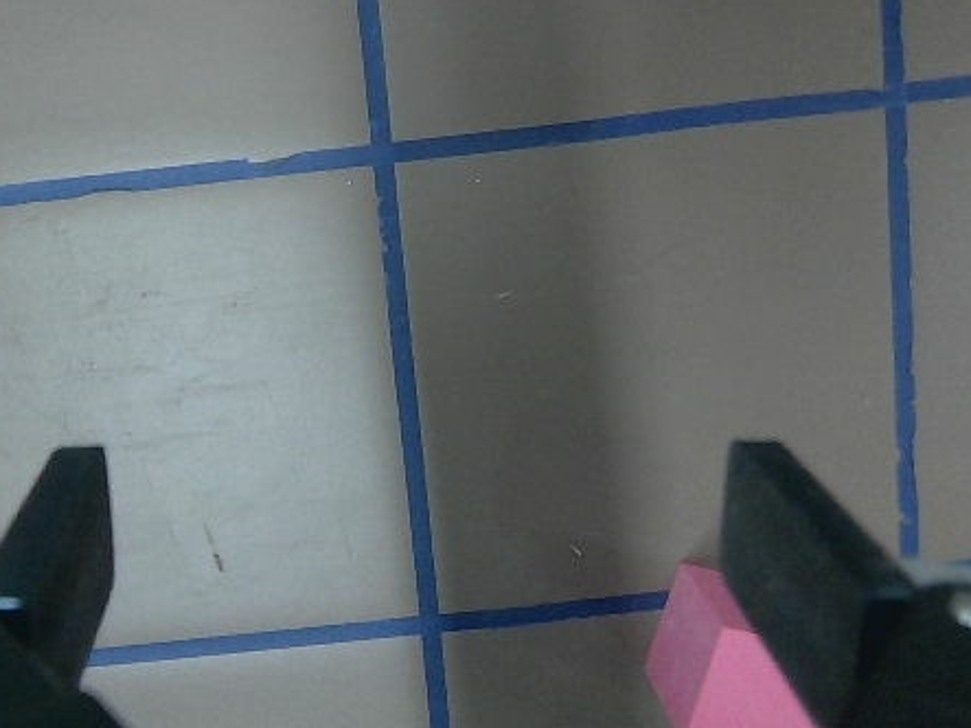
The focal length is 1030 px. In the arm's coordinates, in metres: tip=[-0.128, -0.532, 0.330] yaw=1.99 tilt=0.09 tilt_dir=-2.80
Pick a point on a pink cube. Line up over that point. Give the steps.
Pink cube: at (722, 685)
Spot straight below the gripper: (378, 220)
Error right in the image ≈ 0.147 m
Error up in the image ≈ -0.197 m
Image right, in the arm's axes = (cos(yaw), sin(yaw)) = (cos(1.99), sin(1.99)) = (-0.407, 0.913)
Image up, in the arm's axes = (-sin(yaw), cos(yaw)) = (-0.913, -0.407)
Move = error right * image right + error up * image up = 0.147 * (-0.407, 0.913) + (-0.197) * (-0.913, -0.407) = (0.120, 0.214) m
Goal = tip + move = (-0.128, -0.532) + (0.120, 0.214) = (-0.008, -0.318) m
Distance to move = sqrt(0.120^2 + 0.214^2) = 0.245 m
Lined up before the move (within 0.02 m)? 0.245 >= 0.02, so no
